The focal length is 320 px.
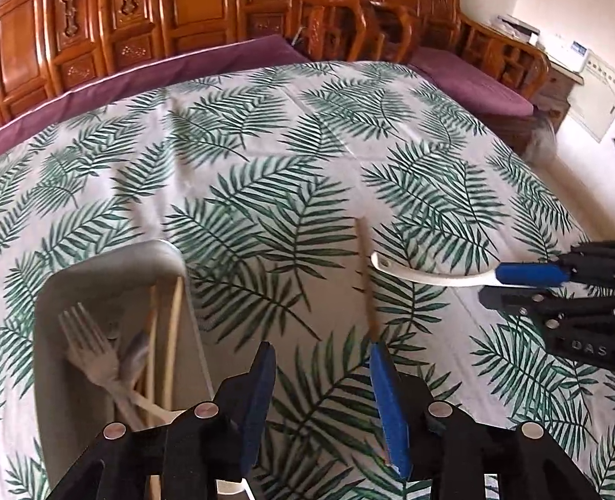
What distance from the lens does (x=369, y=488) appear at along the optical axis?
15.4 cm

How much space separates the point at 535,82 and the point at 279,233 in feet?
4.075

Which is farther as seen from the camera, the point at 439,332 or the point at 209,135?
the point at 209,135

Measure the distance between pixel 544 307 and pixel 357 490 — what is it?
0.159 m

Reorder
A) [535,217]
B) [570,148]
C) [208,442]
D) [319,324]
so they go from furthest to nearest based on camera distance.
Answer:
[570,148], [535,217], [319,324], [208,442]

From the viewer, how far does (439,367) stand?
0.207 m

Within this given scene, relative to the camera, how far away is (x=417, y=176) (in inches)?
13.21

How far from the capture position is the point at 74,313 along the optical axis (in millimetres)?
170

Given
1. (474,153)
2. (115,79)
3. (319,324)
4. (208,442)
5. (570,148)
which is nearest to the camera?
(208,442)

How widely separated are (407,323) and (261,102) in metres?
0.361

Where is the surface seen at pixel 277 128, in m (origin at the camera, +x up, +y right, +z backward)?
(0.154, -0.039, -0.376)

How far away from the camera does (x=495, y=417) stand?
182mm

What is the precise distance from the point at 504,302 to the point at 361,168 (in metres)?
0.216

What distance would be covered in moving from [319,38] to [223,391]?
0.960m

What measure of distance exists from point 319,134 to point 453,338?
0.913ft

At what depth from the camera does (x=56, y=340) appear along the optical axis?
165 mm

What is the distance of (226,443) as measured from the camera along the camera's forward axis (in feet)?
0.225

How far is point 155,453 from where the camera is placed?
2.52 inches

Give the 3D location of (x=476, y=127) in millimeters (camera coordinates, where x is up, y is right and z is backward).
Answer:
(213, 281, -448)

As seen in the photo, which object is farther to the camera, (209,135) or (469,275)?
(209,135)

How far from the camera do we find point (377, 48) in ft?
2.435

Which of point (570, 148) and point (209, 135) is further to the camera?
point (570, 148)

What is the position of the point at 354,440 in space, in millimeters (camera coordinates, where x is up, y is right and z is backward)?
(-122, 29, -174)
